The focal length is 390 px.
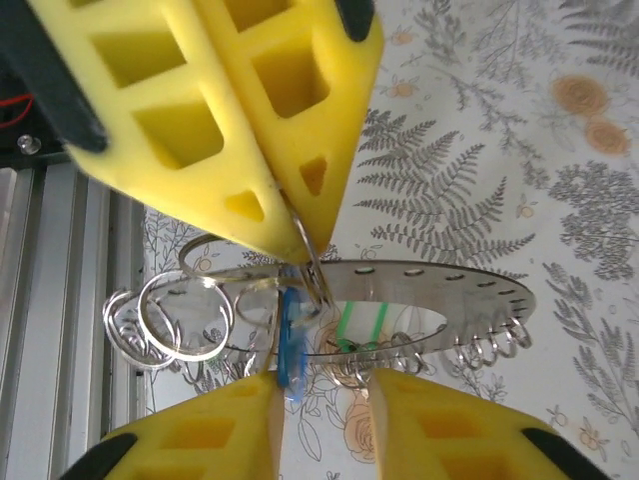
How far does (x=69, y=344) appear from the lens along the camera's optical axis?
0.717 feet

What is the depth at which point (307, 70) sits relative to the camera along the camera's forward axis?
6.3 cm

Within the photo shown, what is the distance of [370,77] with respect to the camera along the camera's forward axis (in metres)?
0.063

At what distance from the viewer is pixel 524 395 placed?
200 millimetres

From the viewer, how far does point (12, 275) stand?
0.764 feet

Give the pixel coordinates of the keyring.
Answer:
[439,285]

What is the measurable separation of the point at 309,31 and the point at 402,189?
8.05 inches

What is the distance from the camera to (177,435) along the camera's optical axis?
6.7cm

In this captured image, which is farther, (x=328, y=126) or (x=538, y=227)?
(x=538, y=227)

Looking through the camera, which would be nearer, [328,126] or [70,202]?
[328,126]

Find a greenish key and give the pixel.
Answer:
[364, 320]

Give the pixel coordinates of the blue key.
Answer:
[292,345]

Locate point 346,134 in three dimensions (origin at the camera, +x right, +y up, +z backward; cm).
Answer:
(0.4, 1.7, -6.4)

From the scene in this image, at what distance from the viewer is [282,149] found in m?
0.061

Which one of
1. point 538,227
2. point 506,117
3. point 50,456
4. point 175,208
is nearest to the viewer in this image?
point 175,208

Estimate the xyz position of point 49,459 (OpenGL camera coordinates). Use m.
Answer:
(-0.137, -0.110, -0.193)

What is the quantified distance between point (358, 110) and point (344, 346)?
16.6 cm

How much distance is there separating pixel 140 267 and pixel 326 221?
210 mm

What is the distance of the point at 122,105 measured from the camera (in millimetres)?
54

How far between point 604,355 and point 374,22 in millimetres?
227
